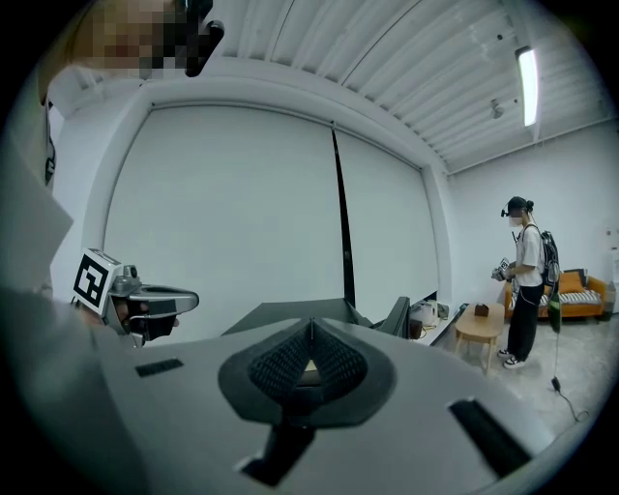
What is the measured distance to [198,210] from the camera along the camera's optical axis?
30.26 inches

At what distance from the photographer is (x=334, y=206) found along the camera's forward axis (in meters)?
1.18

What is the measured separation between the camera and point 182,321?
2.140 feet

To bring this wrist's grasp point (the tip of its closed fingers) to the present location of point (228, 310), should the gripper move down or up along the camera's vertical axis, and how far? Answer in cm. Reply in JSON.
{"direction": "down", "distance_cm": 32.8}

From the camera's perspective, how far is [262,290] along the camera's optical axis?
88.4 cm

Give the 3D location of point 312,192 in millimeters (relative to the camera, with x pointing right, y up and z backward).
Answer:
(10, 435, -1107)

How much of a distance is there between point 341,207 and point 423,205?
1602 millimetres

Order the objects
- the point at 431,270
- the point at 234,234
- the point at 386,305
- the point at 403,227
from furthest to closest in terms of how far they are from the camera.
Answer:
the point at 431,270, the point at 403,227, the point at 386,305, the point at 234,234

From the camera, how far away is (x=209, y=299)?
0.74 meters

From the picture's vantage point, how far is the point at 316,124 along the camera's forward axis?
121.6 cm

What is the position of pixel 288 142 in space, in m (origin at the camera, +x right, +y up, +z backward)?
(-0.192, 0.890, -1.068)

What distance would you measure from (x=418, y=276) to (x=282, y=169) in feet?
6.20

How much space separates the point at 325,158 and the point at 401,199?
1084 mm

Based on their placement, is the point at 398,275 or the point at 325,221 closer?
the point at 325,221

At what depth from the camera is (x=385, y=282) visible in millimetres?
1289

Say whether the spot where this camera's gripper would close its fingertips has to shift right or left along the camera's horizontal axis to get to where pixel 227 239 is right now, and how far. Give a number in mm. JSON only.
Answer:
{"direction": "left", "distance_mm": 509}

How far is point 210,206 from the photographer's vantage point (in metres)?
0.80

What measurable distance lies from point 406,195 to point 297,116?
5.225 feet

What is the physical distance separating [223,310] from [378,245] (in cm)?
133.8

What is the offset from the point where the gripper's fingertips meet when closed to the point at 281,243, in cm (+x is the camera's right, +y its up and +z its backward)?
(-19.2, 8.7, -86.3)

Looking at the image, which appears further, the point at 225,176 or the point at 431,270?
the point at 431,270

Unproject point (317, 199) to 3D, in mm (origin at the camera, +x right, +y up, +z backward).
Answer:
(48, 383, -1118)

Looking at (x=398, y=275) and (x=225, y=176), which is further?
(x=398, y=275)

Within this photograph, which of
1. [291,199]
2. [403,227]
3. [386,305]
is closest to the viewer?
[291,199]

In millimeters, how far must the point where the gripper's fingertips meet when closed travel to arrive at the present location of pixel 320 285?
978

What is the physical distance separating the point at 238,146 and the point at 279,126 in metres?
0.43

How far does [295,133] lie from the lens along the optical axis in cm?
110.4
